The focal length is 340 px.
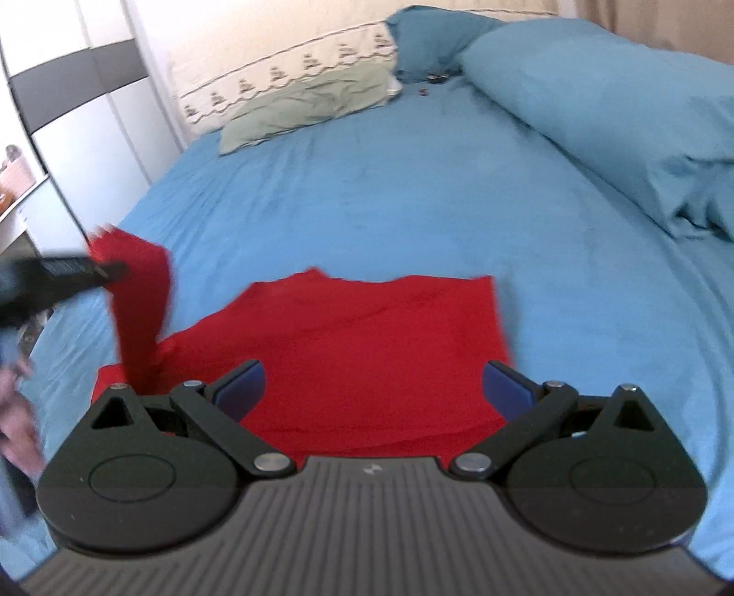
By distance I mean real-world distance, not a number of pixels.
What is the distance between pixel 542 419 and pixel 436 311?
255mm

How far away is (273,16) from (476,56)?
0.843 meters

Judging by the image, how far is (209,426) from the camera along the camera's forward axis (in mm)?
69

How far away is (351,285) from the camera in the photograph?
39.3 cm

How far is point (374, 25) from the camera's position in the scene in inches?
39.40

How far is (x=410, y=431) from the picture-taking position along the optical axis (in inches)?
9.78

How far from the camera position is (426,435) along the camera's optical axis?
0.243m

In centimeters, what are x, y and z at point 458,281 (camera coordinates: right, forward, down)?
(8.7, 34.9, -1.3)

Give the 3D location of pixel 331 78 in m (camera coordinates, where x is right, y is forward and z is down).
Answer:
(-0.149, 1.020, -0.752)

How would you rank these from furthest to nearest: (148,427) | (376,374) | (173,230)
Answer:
1. (173,230)
2. (376,374)
3. (148,427)

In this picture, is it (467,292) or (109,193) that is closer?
(467,292)

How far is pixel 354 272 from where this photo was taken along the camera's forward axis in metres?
0.426

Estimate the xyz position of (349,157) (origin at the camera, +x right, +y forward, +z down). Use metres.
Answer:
(-0.053, 0.703, -0.296)

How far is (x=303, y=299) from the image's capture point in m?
0.395

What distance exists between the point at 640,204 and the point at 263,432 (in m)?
0.501

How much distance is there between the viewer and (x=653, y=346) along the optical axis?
0.230 m

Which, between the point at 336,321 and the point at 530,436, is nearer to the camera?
the point at 530,436

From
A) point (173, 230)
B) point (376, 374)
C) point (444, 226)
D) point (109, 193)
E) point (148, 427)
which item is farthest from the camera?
point (109, 193)

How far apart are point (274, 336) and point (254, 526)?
0.343 meters

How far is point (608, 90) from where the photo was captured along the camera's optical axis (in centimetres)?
32.8

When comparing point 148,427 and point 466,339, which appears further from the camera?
point 466,339

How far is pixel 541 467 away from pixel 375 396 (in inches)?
9.25

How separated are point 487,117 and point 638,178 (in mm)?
471
